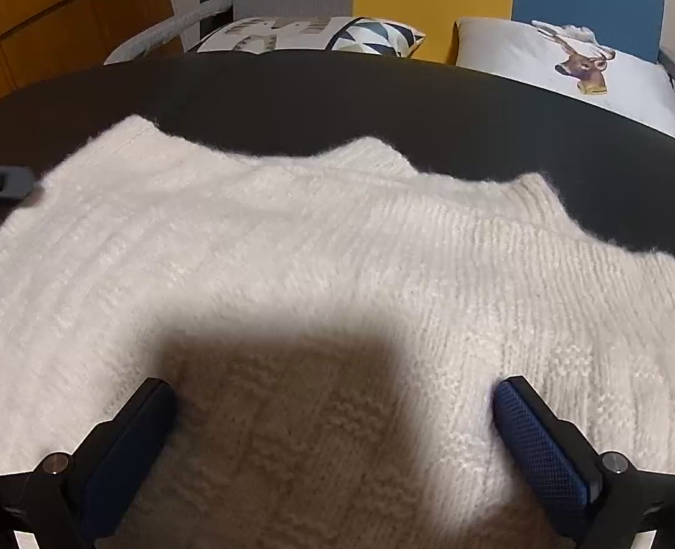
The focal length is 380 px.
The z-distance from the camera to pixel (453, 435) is 101 mm.
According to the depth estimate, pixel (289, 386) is 111 mm from the camera.
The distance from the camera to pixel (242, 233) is 154 mm.
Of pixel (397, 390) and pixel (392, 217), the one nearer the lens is pixel (397, 390).
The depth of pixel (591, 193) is 212 mm.
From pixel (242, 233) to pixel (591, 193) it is 220 mm.
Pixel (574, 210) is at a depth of 202 mm.
